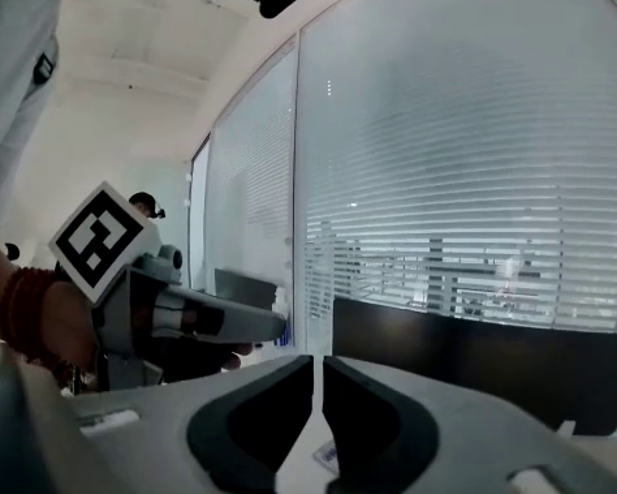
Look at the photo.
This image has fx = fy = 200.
Is it more than 150 inches from the camera to point <189, 203>? (Y/N) Answer: N
Q: distance between point <228, 213> and point <251, 271>? Answer in a sentence. Answer: The 3D distance between point <228, 213> and point <251, 271> comes to 17.3 inches.
Hey, which is nearer the camera, point <270, 133> or point <228, 213>? Answer in a sentence. Answer: Measured from the camera, the closer of point <270, 133> and point <228, 213> is point <270, 133>.
Which is the more distant of point <251, 271> and point <238, 98>? Answer in a sentence. Answer: Given point <251, 271> and point <238, 98>, the farther one from the lens is point <238, 98>.
What's the z-distance of point <238, 213> from the camera? Answer in a sentence. Answer: Relative to the camera, point <238, 213> sits at a depth of 41.5 inches.
What's the depth to point <315, 262>? Answer in a sentence. Answer: Along the camera's viewing axis, point <315, 262> is 25.7 inches out.
dist point <315, 262> to point <238, 98>? Answer in a sentence. Answer: In the real scene, point <315, 262> and point <238, 98> are separated by 52.6 inches, point to point.
